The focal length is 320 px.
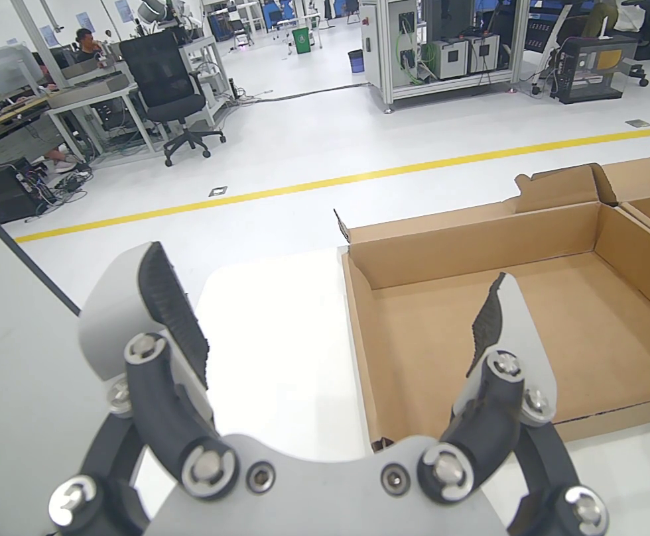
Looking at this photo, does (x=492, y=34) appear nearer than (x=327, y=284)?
No

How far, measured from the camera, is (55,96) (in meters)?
2.864

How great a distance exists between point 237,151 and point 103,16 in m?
3.159

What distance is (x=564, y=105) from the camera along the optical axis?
7.842 ft

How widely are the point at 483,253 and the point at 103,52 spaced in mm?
4634

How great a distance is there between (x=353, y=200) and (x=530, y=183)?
1.417m

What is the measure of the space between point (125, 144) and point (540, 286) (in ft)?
13.691

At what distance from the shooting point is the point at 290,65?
4629mm

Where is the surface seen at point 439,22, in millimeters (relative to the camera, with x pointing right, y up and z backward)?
(1042, 2242, -2716)

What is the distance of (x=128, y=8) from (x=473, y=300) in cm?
539.1

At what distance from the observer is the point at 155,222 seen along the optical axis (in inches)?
83.13

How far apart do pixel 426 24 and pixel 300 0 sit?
12.338 ft

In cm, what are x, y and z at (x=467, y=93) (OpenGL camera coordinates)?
(133.6, 163.5, -284.2)

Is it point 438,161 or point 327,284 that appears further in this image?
point 438,161

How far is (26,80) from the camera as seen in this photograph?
2.924 m

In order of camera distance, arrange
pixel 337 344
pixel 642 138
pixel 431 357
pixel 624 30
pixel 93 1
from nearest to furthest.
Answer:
pixel 431 357
pixel 337 344
pixel 642 138
pixel 624 30
pixel 93 1

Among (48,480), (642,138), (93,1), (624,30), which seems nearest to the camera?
(48,480)

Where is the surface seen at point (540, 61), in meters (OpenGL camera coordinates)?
(2.000, 1.921, -2.735)

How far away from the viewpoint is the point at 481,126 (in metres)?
2.306

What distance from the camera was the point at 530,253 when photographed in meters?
0.385

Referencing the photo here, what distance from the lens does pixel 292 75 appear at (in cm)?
425.2

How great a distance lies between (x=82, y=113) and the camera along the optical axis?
10.230ft

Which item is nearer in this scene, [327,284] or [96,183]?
[327,284]
